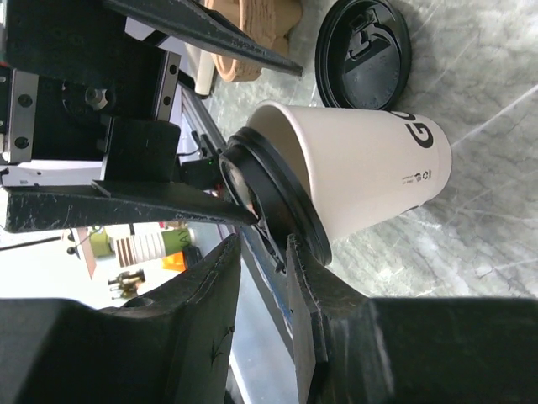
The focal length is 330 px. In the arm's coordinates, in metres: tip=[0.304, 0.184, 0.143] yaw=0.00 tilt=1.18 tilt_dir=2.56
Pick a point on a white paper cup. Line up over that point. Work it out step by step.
White paper cup: at (366, 166)
Where the gripper would land: (340, 224)
Error right in the picture ≈ 0.001 m
Error up in the picture ≈ 0.028 m
Picture right, in the arm's axes = (cos(yaw), sin(yaw)) = (cos(0.00), sin(0.00)) = (1.000, 0.000)
Picture up, in the arm's axes = (-sin(yaw), cos(yaw)) = (0.000, 1.000)
Move = error right · picture right + error up · picture up = 0.001 · (1.000, 0.000) + 0.028 · (0.000, 1.000) = (0.001, 0.028) m
Goal = tip + move = (0.304, 0.184) + (0.001, 0.028) = (0.305, 0.212) m
Length of the move = √(0.001² + 0.028²) = 0.028 m
Already lined up (within 0.02 m)? 0.028 ≥ 0.02, so no
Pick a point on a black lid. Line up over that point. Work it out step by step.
Black lid: at (363, 50)
Where the gripper would land: (340, 224)
Error right in the picture ≈ -0.092 m (measured in the arm's xy plane; from this camera angle, the point appears right of the landing spot)
Error up in the picture ≈ 0.089 m
Picture right, in the arm's axes = (cos(yaw), sin(yaw)) = (cos(0.00), sin(0.00)) = (1.000, 0.000)
Picture up, in the arm's axes = (-sin(yaw), cos(yaw)) = (0.000, 1.000)
Move = error right · picture right + error up · picture up = -0.092 · (1.000, 0.000) + 0.089 · (0.000, 1.000) = (-0.092, 0.089) m
Goal = tip + move = (0.304, 0.184) + (-0.092, 0.089) = (0.212, 0.273) m
Length of the move = √((-0.092)² + 0.089²) = 0.128 m
Already lined up (within 0.02 m)? 0.128 ≥ 0.02, so no
